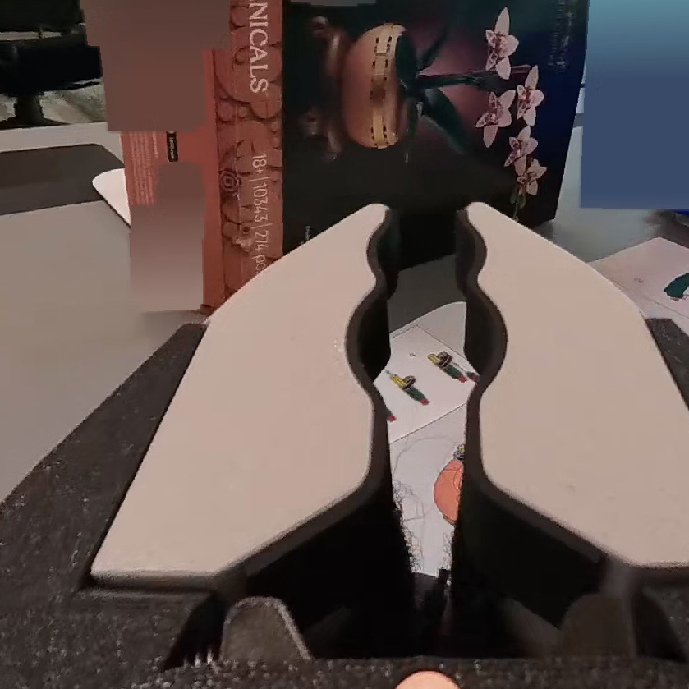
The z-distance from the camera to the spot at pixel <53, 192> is 47.5 cm.
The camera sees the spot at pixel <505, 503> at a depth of 7.1 cm.
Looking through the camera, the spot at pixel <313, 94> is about 30.1 cm away.
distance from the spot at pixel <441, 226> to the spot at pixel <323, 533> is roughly 34.6 cm
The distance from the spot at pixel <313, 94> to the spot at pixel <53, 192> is 25.2 cm.
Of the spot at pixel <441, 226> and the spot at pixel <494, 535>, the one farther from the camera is the spot at pixel <441, 226>.
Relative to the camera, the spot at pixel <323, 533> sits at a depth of 7.1 cm.
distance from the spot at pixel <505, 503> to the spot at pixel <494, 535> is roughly 0.5 cm
